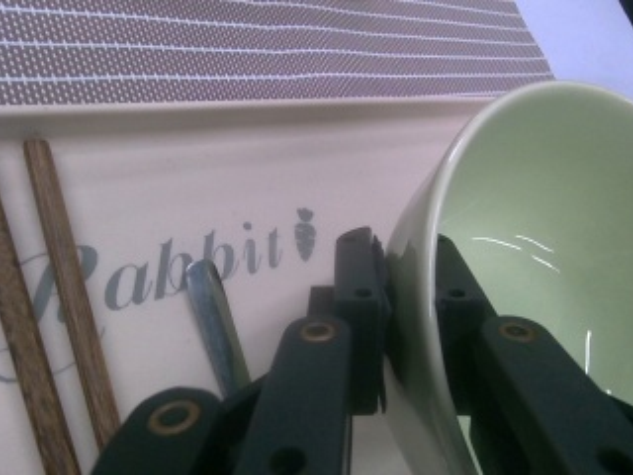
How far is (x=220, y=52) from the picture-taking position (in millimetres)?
173

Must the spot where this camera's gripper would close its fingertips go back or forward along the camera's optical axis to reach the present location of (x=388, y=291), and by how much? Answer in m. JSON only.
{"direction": "back", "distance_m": 0.024}

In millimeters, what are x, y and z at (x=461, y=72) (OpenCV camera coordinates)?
(86, -98, 247)

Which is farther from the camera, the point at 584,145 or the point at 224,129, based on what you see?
the point at 224,129

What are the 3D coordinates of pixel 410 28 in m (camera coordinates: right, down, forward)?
(0.053, -0.118, 0.238)

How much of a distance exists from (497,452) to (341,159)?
13.4cm

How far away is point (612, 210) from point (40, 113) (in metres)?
0.179

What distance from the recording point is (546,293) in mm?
168

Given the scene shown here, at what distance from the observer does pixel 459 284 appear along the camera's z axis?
78 mm

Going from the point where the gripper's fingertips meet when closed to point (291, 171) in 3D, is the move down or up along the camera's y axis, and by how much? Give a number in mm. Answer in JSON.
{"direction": "up", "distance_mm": 33}

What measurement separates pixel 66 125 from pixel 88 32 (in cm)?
4.4

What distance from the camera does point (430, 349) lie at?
0.072 metres

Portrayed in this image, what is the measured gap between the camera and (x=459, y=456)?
65 millimetres

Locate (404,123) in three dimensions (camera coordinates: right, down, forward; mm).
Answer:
(42, -54, 201)

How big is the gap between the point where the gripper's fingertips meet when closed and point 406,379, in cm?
3.9

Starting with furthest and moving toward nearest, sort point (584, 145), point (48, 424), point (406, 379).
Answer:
point (584, 145) → point (48, 424) → point (406, 379)

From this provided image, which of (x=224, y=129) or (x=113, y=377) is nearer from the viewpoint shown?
(x=113, y=377)

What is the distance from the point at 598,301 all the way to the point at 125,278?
0.550 ft

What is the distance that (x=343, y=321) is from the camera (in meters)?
0.073

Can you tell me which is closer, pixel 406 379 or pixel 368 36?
pixel 406 379

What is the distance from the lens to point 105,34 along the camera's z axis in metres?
0.153

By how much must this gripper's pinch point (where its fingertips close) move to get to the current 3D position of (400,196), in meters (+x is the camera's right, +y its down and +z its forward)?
(0.019, -0.025, 0.074)

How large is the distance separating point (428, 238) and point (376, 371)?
26mm

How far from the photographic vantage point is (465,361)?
0.240ft

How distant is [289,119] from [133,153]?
58 millimetres

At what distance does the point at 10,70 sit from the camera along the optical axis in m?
0.135

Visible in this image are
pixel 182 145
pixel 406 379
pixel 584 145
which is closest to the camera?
pixel 406 379
